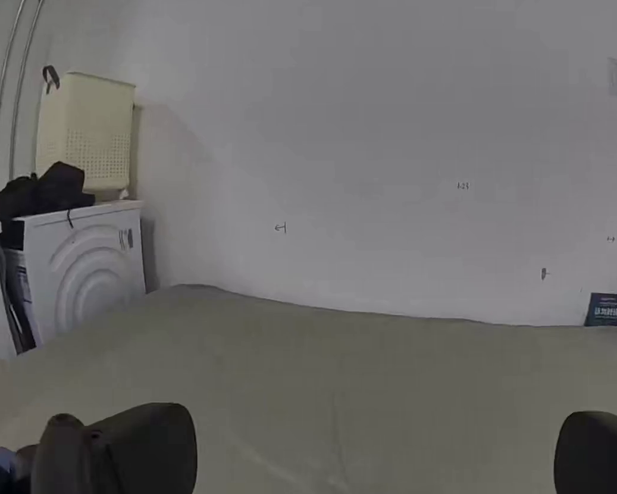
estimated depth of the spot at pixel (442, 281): 1.109 m
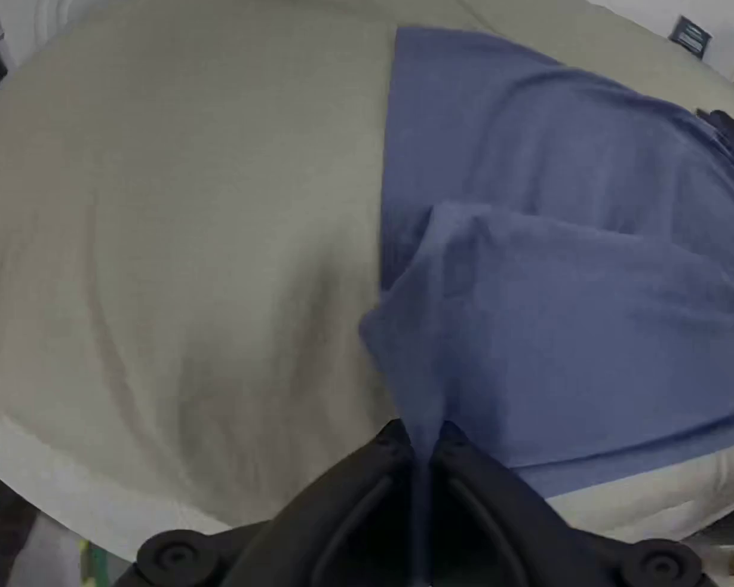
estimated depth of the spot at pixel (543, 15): 0.346 m
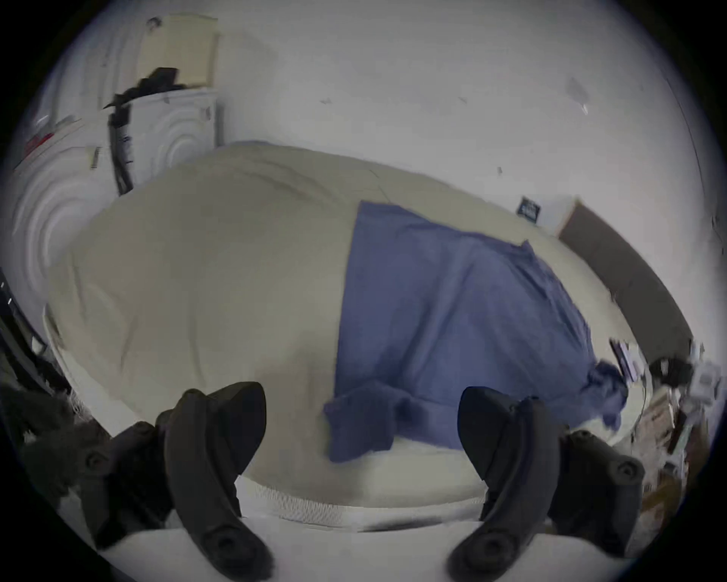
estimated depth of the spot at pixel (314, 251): 0.295 m
